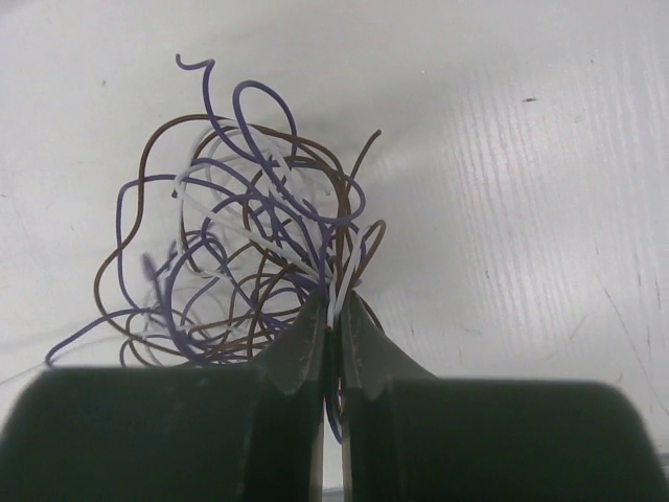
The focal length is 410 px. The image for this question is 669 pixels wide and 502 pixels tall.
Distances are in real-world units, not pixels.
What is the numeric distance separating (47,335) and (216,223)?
0.529 feet

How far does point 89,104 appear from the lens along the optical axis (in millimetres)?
233

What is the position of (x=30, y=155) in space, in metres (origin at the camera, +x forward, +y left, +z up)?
(0.245, 0.187, 0.057)

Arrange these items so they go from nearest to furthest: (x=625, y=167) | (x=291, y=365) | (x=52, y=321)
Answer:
1. (x=291, y=365)
2. (x=625, y=167)
3. (x=52, y=321)

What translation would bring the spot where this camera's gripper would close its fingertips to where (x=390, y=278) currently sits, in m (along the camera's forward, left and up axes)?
(0.068, -0.029, 0.003)

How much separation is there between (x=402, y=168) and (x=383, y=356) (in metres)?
0.138

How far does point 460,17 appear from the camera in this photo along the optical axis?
19.1cm

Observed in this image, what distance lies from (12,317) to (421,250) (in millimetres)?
272

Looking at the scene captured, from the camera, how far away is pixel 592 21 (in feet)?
0.597

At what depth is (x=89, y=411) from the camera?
0.104ft

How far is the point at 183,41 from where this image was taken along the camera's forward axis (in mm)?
217

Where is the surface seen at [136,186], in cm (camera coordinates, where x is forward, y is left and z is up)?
(23.6, 11.8, 3.7)

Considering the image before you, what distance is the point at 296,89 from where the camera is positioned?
0.210 m

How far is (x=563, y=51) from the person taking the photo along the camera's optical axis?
18.6cm

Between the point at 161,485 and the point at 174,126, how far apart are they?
0.229 meters

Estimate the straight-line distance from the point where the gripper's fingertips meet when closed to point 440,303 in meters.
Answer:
0.086

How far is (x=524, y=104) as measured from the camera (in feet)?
0.629

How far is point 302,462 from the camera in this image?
6.0 centimetres

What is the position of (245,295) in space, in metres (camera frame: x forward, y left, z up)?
(0.207, 0.047, -0.023)

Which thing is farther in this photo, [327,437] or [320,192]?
[327,437]

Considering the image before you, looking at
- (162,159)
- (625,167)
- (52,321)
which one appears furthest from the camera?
(52,321)

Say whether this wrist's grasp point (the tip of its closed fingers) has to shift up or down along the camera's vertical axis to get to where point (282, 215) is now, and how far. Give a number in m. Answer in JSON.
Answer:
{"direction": "up", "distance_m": 0.034}

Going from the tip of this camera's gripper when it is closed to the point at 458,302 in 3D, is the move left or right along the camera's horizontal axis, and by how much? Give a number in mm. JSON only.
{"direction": "right", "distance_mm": 64}

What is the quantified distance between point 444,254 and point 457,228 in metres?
0.015

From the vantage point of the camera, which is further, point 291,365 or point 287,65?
point 287,65

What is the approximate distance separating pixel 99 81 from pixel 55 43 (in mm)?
33
